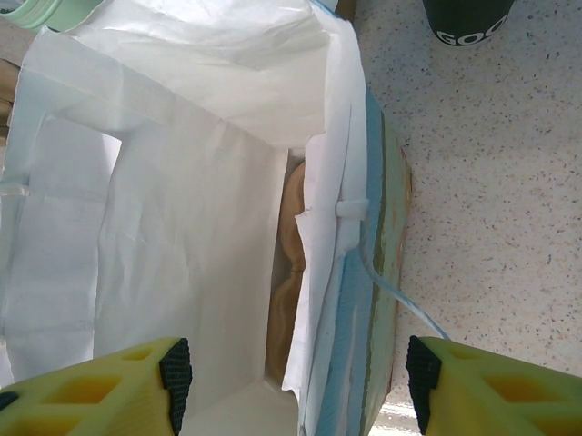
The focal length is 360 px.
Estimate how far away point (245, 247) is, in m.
0.30
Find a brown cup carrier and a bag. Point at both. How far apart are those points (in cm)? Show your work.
Brown cup carrier: at (285, 295), depth ≈ 33.1 cm
Bag: at (160, 115), depth ≈ 20.2 cm
Gap in the image plane ≈ 14.6 cm
Depth gap = 33.1 - 20.2 = 12.9 cm
Total distance = √(gap in the image plane² + depth gap²) = √(14.6² + 12.9²) = 19.5 cm
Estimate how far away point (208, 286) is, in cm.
26.1
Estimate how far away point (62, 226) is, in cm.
16.8
